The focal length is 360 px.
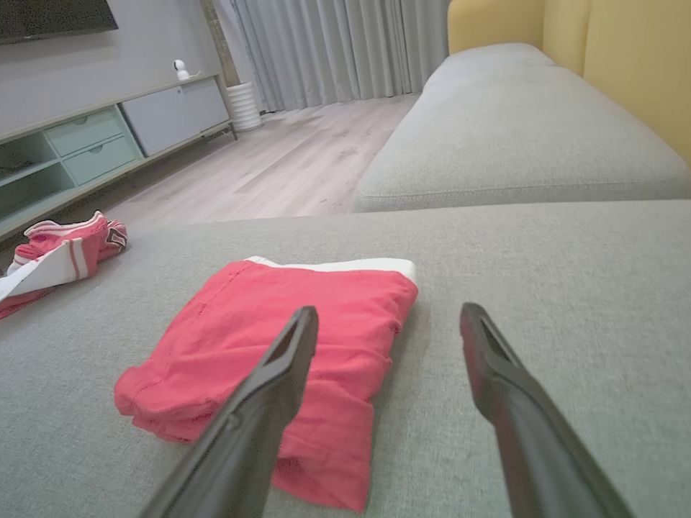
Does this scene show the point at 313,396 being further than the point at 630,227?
No

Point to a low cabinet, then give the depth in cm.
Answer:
(67, 151), 197.8 cm

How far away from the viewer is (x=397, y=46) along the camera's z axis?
133.18 inches

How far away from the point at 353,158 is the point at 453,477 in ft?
6.470

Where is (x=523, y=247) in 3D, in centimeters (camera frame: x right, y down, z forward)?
(16.0, -1.1, 30.5)

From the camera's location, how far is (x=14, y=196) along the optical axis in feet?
6.396

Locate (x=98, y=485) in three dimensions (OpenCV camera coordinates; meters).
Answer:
(-0.151, 0.138, 0.216)

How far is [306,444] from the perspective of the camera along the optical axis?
0.532ft

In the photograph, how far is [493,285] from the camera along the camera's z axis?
10.46 inches

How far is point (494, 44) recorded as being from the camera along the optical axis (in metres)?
2.184

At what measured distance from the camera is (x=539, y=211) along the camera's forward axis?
37.4cm

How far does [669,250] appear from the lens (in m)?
0.261

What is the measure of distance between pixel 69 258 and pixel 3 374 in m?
0.145

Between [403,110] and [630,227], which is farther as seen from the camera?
[403,110]

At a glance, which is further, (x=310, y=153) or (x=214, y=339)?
(x=310, y=153)

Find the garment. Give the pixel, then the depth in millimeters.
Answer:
(345, 331), 208 millimeters

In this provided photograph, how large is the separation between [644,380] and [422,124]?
2.502 ft

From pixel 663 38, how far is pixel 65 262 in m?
1.070

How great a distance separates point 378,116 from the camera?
2.882 m
